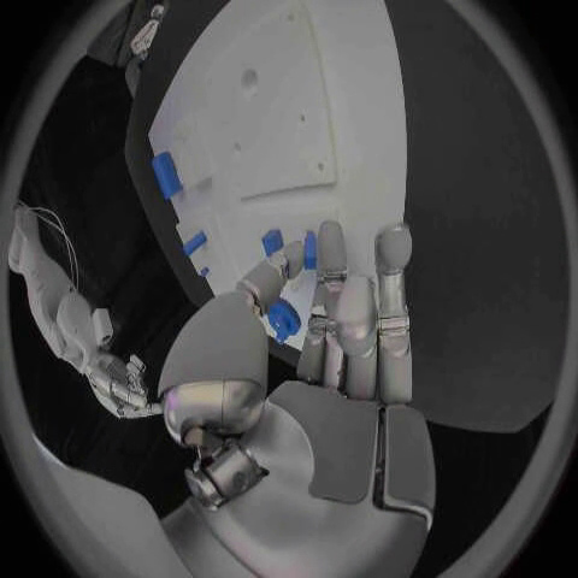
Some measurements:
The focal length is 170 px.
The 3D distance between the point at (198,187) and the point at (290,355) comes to 31.3 cm.
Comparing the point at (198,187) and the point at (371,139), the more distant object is the point at (198,187).
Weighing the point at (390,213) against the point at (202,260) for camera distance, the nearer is the point at (390,213).
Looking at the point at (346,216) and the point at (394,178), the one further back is the point at (346,216).
